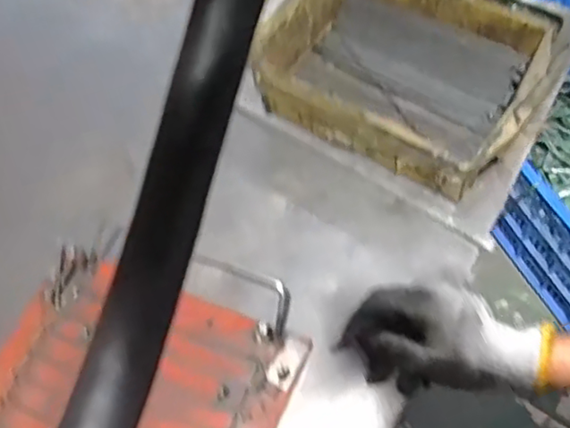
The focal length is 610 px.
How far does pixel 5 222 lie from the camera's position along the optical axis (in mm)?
617

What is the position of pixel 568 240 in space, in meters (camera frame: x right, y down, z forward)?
(0.468, 0.043, 0.991)

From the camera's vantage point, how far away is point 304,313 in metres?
0.531

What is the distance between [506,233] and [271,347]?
807 millimetres

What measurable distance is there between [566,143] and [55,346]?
1.052 m

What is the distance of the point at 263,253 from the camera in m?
0.554

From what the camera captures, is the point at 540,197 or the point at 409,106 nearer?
the point at 409,106

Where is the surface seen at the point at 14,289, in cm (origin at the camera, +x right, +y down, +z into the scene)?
(-24.6, 6.8, 58.5)

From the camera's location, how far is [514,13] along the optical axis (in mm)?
541

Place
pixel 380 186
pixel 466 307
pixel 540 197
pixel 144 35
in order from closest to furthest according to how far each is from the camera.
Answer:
pixel 466 307 < pixel 380 186 < pixel 144 35 < pixel 540 197

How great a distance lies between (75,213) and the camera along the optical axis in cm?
61.1

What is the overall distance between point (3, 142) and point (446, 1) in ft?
1.558

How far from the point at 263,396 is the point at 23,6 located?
535mm

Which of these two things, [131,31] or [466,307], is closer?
[466,307]

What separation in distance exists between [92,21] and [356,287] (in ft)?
1.483

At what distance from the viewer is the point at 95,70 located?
69.1cm

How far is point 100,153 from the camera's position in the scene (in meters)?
0.640

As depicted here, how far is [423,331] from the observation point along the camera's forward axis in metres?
0.442

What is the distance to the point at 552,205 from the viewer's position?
97.3 cm

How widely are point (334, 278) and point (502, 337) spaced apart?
153 mm

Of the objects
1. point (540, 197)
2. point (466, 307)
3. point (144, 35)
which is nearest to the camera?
point (466, 307)

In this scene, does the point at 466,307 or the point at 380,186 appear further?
the point at 380,186

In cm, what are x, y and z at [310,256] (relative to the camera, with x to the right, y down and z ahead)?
(2.3, 3.7, 54.6)
